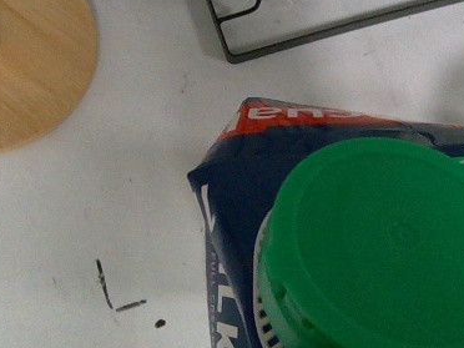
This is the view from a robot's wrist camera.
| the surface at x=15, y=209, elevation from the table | 0 cm |
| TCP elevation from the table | 19 cm |
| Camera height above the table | 29 cm |
